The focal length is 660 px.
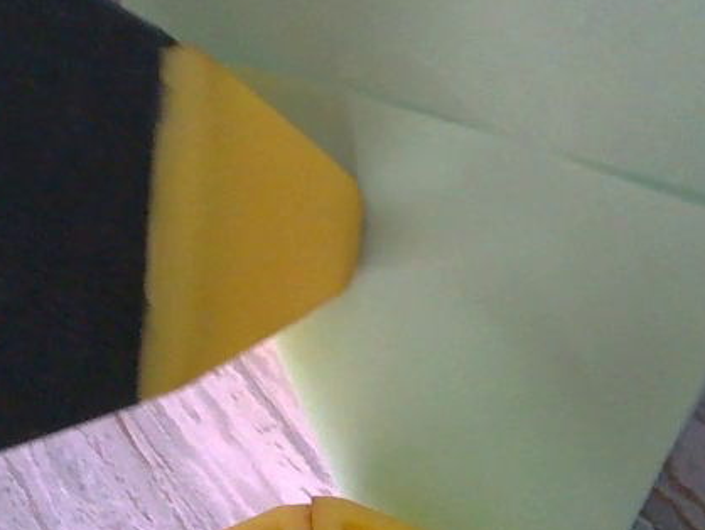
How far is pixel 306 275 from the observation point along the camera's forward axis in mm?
82

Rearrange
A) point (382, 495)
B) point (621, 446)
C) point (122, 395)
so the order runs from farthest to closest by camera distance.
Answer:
point (382, 495), point (621, 446), point (122, 395)

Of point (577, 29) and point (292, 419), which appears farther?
point (292, 419)

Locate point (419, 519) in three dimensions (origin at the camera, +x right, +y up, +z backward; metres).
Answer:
(0.010, -0.039, -0.101)

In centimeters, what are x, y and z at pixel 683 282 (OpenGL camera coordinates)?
(3.7, -0.2, -7.6)

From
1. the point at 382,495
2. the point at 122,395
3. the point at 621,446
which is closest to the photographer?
the point at 122,395

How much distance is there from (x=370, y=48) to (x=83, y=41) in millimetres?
42

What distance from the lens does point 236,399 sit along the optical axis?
0.118 metres

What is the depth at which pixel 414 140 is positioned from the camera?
89 millimetres

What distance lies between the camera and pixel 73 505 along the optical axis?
0.517ft

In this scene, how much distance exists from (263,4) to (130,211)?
50mm

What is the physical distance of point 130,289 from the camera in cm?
6.2

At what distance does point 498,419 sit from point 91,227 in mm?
59

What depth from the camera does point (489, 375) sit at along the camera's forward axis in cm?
9.0

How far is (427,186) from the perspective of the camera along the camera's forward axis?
89 mm

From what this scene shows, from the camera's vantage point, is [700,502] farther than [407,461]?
No

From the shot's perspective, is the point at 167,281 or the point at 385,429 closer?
the point at 167,281

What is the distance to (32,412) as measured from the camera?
58 millimetres

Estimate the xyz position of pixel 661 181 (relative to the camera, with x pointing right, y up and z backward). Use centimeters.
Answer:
(3.4, 0.9, -7.5)

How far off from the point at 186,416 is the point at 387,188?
0.212 ft

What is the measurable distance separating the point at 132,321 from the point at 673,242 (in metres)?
0.059

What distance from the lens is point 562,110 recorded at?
79 millimetres
